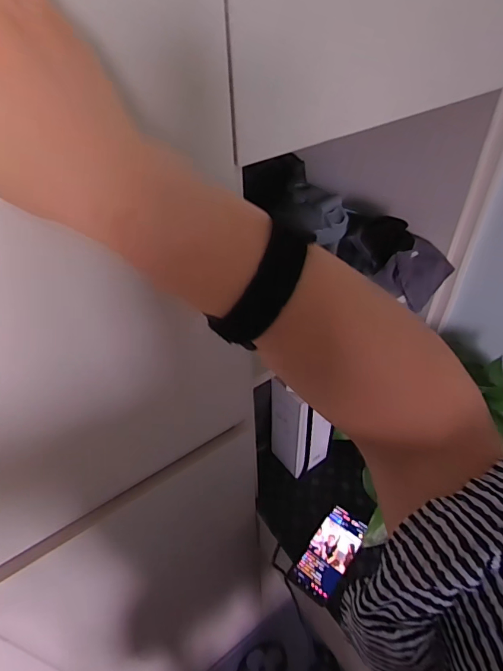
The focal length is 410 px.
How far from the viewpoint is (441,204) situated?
2.367ft

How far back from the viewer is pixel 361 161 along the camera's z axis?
80.2 centimetres

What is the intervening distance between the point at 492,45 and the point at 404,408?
584 millimetres

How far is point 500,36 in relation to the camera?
55.0cm

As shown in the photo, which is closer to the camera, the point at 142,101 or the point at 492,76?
the point at 142,101

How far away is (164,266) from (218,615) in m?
1.118

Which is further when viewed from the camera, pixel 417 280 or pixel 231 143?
pixel 417 280

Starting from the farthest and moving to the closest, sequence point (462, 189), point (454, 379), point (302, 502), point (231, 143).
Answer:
point (302, 502) > point (462, 189) > point (231, 143) > point (454, 379)

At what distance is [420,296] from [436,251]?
0.086m

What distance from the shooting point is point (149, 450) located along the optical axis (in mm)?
557

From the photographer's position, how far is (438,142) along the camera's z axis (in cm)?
69.1

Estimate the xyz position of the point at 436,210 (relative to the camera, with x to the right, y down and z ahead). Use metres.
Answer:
(0.327, -0.220, 0.734)

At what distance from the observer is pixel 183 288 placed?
0.207 meters

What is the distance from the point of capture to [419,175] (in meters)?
0.735

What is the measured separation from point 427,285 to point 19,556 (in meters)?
0.756

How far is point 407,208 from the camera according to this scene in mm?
775

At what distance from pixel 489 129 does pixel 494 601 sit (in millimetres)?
653

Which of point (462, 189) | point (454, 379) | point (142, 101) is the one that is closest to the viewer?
point (454, 379)

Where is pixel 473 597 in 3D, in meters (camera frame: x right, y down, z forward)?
(0.106, 0.125, 0.197)

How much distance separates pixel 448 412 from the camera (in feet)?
0.763

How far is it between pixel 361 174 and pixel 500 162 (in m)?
0.250

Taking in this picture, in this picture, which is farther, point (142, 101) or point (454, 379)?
point (142, 101)

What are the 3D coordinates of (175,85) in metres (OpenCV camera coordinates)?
(-0.052, -0.170, 0.283)
